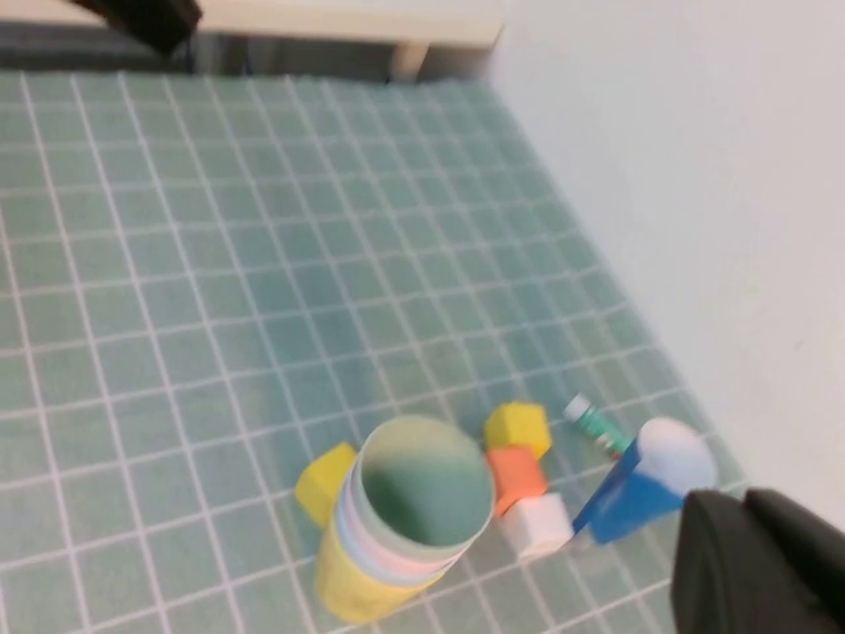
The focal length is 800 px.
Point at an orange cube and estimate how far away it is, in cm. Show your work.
Location: (518, 474)
Opposite edges: (513, 445), (520, 499)
Span in the image = √((520 − 513)² + (499 − 445)²) = 54 px
True span ≈ 3.9 cm
Distance = focal length × true span / span in the image = 800 × 3.9 / 54 = 57.8 cm
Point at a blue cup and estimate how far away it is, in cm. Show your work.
Location: (667, 462)
Opposite edges: (614, 467), (674, 511)
Span in the image = √((674 − 614)² + (511 − 467)²) = 74 px
True span ≈ 4.7 cm
Distance = focal length × true span / span in the image = 800 × 4.7 / 74 = 50.8 cm
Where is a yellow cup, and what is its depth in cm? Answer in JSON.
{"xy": [357, 597], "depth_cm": 46.4}
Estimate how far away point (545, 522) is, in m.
0.568
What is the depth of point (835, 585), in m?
0.088
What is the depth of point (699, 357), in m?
0.747
